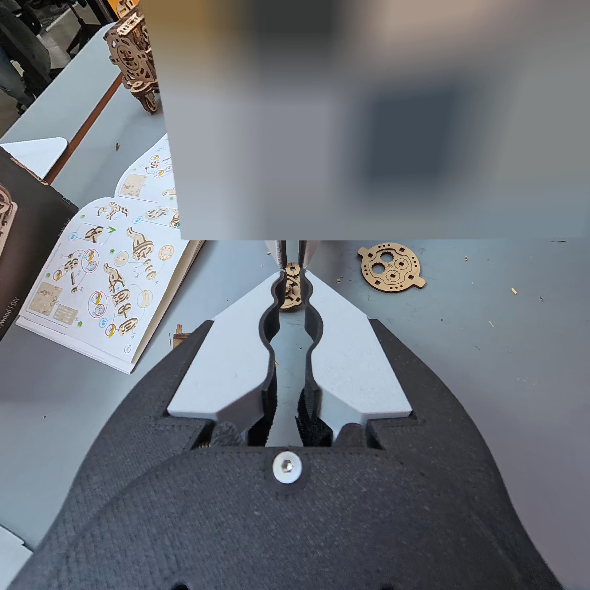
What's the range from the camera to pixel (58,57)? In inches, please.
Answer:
about 101.1 inches
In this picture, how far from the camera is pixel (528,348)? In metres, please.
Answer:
about 0.148 metres
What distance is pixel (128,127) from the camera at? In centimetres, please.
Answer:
about 34.3 centimetres
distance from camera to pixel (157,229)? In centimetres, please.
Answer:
about 22.2 centimetres
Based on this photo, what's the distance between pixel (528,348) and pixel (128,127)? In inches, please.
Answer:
about 19.5 inches
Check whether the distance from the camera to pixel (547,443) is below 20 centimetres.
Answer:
yes
